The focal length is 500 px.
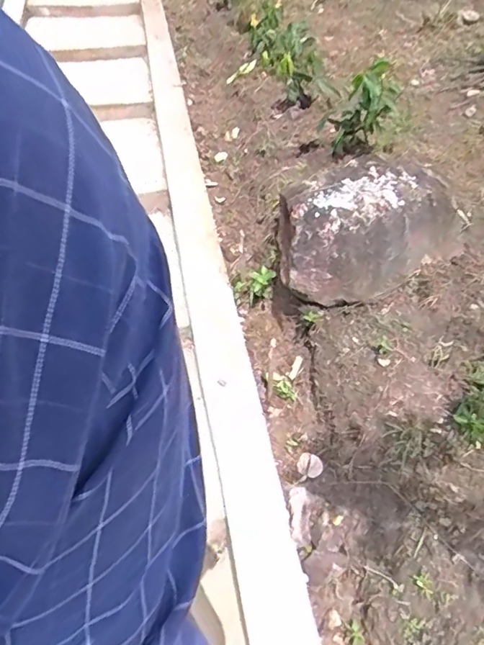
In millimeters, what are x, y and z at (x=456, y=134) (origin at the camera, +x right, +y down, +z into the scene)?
(726, -634, 1681)

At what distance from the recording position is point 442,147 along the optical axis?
1695 mm

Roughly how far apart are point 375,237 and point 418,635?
0.879 metres

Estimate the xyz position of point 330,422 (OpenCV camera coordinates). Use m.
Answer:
(0.232, 0.265, 1.311)

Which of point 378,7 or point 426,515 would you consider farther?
point 378,7

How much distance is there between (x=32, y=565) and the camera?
0.448 ft

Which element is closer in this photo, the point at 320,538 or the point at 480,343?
the point at 320,538

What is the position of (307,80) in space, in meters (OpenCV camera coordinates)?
(0.240, -0.891, 1.834)

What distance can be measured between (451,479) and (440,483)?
0.026 meters

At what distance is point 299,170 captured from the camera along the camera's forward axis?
1706mm

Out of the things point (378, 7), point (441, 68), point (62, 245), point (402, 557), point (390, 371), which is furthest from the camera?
point (378, 7)

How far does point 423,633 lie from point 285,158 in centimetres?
151.5

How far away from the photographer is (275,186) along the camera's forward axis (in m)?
1.742

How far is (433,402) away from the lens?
1.178 metres

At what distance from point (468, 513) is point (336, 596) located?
0.348 metres

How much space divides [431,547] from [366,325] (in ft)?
1.804

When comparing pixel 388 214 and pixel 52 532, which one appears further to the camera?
pixel 388 214

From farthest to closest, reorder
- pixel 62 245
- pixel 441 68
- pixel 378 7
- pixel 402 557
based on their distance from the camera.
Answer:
pixel 378 7 > pixel 441 68 > pixel 402 557 > pixel 62 245

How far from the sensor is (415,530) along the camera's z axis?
3.466 ft

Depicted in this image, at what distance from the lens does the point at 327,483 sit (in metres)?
1.229

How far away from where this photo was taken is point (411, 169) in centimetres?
156.6

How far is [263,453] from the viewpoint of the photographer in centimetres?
128.1

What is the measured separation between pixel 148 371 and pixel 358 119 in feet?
5.628
